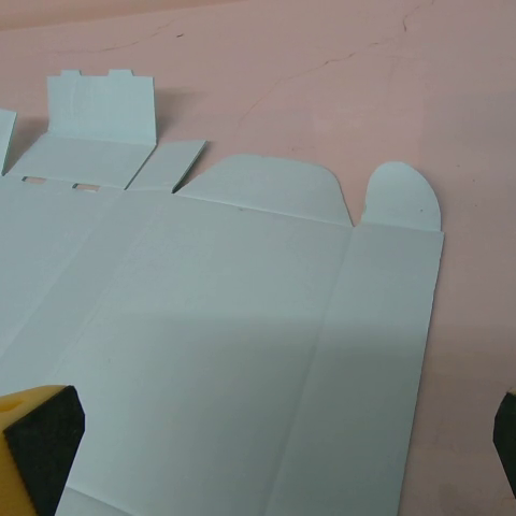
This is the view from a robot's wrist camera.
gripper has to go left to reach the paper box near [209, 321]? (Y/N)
Y
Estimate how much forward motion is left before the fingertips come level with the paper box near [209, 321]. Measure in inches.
3.3 in
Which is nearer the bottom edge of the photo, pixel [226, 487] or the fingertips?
pixel [226, 487]
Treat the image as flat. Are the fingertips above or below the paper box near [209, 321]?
below
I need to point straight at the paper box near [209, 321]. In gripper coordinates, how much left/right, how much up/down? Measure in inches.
left by 1.3 in; down by 1.4 in
